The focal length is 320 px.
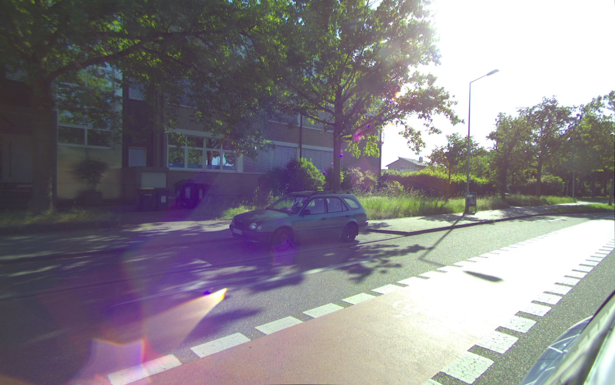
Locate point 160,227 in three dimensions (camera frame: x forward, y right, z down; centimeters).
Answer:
(963, -431, 114)

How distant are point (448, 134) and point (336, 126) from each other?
1241 centimetres

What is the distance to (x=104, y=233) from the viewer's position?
8.49 meters

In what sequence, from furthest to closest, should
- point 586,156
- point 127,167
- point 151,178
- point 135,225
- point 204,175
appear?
point 586,156 → point 204,175 → point 127,167 → point 151,178 → point 135,225

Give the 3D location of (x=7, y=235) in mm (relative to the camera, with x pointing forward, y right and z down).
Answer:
(7680, -7148, 1070)

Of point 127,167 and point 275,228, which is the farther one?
point 127,167

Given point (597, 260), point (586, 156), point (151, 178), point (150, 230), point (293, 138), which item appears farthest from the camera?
point (586, 156)

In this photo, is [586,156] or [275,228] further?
[586,156]

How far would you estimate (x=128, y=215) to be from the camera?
1239 centimetres

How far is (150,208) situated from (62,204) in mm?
3421

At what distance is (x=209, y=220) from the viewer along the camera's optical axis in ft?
38.9

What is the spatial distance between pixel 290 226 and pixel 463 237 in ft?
18.9

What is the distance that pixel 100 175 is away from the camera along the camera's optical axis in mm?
16409

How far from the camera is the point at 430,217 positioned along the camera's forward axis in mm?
15710

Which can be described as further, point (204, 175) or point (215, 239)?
point (204, 175)

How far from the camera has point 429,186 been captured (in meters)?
27.7

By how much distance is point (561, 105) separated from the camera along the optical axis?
3662cm

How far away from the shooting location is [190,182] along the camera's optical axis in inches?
652

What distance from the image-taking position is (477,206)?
20796 mm

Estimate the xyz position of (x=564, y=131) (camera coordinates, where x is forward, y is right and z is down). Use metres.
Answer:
(35.84, 29.48, -6.21)

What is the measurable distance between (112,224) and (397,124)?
15.2 metres

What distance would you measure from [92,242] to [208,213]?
562 centimetres

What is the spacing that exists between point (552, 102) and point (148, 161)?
4281 centimetres
